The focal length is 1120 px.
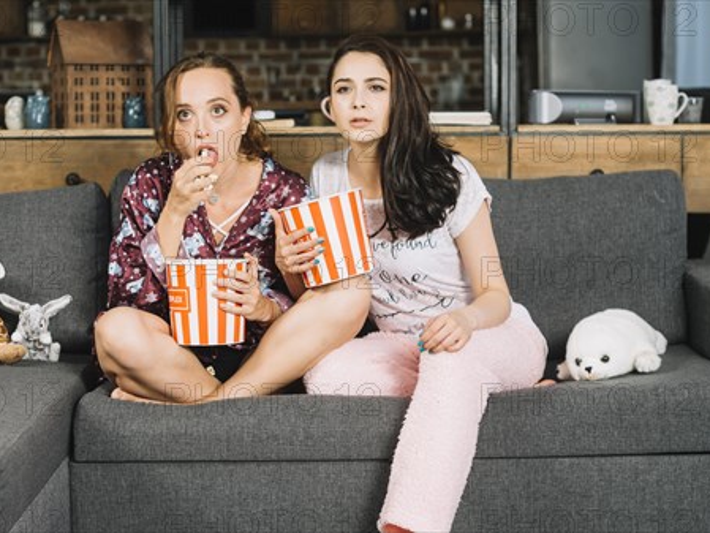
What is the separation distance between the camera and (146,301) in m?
2.14

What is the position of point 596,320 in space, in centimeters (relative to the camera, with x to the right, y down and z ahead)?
(49, 11, 228)

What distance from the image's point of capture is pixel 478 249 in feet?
7.16

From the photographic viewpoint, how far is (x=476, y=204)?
2.20 m

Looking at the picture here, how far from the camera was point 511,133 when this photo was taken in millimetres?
2825

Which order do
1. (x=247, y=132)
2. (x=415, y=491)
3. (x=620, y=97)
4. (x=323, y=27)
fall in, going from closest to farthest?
(x=415, y=491) < (x=247, y=132) < (x=620, y=97) < (x=323, y=27)

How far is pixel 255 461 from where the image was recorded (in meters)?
1.96

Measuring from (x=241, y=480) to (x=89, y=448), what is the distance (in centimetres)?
28

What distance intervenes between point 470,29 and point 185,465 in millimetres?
4346

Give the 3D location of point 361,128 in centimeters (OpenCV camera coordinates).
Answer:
(1, -27, 217)

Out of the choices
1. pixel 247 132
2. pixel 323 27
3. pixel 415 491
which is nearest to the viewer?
pixel 415 491

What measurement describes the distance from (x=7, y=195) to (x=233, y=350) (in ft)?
2.40

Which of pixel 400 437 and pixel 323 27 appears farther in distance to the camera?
pixel 323 27

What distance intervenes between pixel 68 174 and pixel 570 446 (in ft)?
4.91

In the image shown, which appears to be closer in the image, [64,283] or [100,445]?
[100,445]

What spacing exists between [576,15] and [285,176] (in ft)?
7.77

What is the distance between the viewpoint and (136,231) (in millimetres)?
2204

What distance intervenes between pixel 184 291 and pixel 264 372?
258mm

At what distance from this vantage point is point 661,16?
11.1ft

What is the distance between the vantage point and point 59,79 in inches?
117

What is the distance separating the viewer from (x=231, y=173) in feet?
7.40

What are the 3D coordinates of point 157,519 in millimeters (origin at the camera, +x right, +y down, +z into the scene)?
(-347, 444, 1952)

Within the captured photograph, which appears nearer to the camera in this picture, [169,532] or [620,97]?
[169,532]
